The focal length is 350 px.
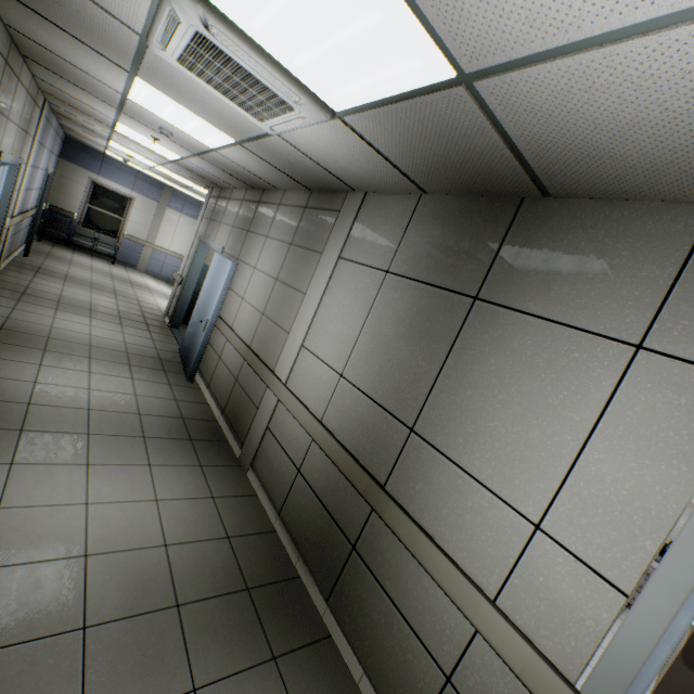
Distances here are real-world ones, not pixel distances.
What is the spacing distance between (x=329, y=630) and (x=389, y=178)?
351 cm

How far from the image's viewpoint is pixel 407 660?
2.08 m

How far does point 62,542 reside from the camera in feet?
7.68

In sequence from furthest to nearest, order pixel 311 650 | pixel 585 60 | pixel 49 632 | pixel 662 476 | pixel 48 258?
1. pixel 48 258
2. pixel 311 650
3. pixel 49 632
4. pixel 662 476
5. pixel 585 60

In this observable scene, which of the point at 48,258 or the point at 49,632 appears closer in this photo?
the point at 49,632

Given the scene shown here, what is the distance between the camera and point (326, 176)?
350 centimetres

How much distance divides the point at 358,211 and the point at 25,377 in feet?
13.5

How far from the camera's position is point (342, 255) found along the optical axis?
356 centimetres

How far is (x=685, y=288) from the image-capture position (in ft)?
5.07

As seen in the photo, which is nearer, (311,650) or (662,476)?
(662,476)

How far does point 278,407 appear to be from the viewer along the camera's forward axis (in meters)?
3.79

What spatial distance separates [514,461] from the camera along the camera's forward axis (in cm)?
190

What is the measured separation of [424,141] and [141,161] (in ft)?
31.1

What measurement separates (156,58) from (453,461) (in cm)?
350

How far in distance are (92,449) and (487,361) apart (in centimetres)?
357

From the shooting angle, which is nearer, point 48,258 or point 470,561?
point 470,561

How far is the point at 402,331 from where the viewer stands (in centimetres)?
271

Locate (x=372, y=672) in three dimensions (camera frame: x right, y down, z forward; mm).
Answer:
(164, 2098, 2234)

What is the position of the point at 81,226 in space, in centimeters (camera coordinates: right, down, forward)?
(-901, -411, 1180)

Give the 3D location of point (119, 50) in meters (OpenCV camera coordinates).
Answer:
(-1.75, -2.29, 2.67)

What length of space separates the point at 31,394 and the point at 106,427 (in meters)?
0.87

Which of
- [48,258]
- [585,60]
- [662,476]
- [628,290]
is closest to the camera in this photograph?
[585,60]

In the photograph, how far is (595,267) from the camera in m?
1.83
